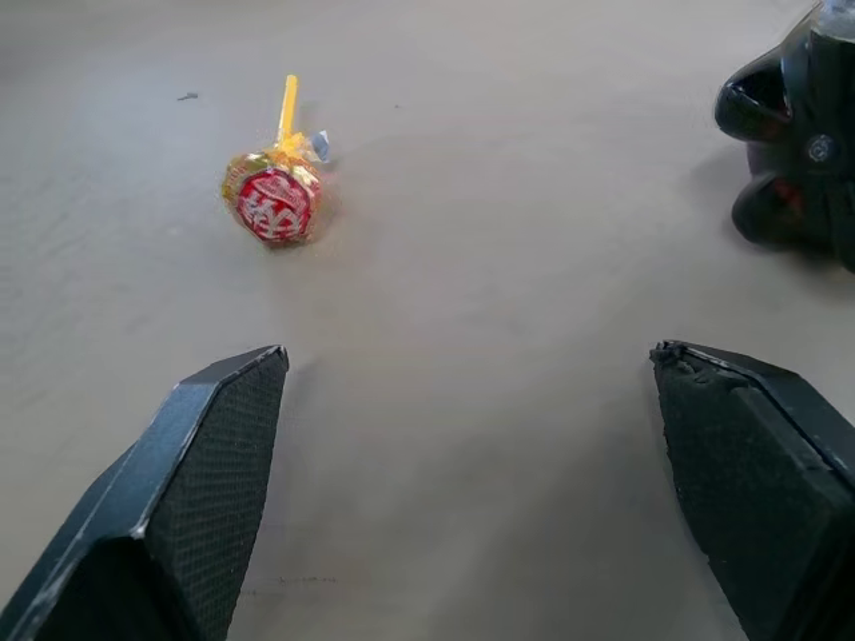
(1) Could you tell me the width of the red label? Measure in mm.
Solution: 20
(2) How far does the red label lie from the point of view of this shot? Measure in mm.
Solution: 136
